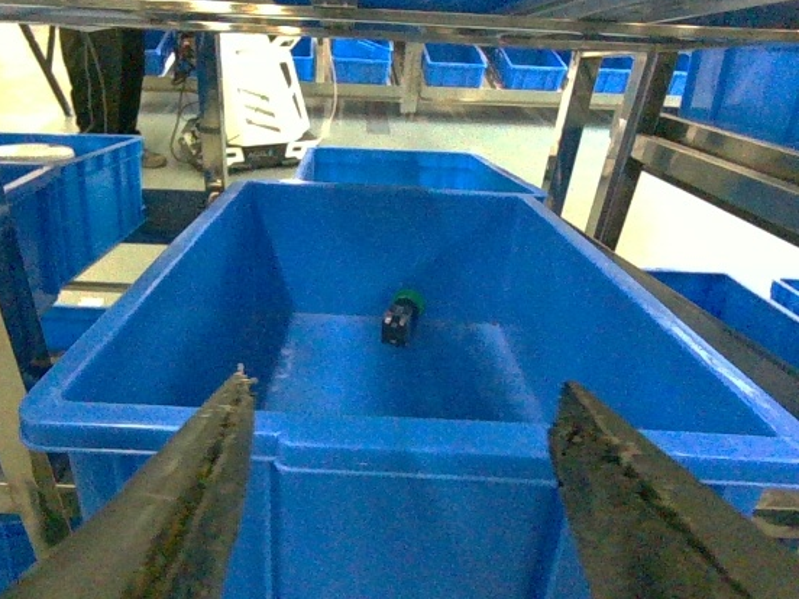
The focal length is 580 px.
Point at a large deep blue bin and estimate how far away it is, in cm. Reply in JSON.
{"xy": [401, 482], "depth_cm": 25.2}
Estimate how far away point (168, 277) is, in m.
0.402
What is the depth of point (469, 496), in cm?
25.4
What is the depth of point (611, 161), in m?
1.051
